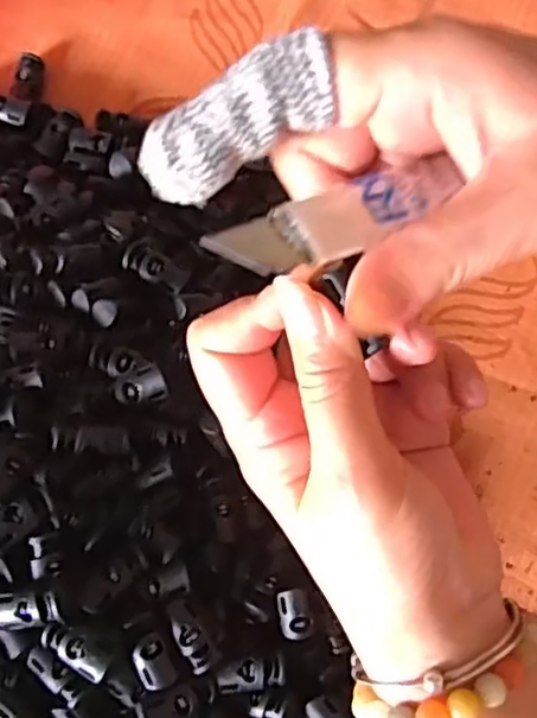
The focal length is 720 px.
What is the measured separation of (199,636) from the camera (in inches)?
9.93

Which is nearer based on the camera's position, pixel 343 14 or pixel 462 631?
pixel 462 631

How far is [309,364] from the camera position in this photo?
0.201 meters

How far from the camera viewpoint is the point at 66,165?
0.360m

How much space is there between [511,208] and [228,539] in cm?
16.4

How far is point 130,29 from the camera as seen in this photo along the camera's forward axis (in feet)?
1.347

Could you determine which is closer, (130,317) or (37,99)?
(130,317)

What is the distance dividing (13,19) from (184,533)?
29.4cm

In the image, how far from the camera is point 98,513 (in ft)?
0.889

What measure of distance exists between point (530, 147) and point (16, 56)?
31.6 centimetres

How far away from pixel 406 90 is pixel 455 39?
0.054 ft

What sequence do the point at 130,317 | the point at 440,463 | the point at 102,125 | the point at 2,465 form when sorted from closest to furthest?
1. the point at 440,463
2. the point at 2,465
3. the point at 130,317
4. the point at 102,125

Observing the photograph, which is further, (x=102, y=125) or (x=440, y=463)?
(x=102, y=125)

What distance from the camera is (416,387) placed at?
0.700 ft

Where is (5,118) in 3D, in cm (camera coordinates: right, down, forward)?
(-12.3, -11.1, 37.8)

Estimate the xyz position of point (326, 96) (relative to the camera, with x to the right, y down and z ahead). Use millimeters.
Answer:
(16, -65, 193)

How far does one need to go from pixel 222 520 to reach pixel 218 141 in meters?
0.145

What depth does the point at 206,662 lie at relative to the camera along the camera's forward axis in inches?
9.83

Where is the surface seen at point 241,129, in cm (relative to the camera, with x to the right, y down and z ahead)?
(-0.6, -5.7, 19.6)

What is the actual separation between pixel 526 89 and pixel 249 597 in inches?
7.44

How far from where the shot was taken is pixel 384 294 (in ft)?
0.591

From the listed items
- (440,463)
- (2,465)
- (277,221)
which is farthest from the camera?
(2,465)

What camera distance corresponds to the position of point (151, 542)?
0.270 meters
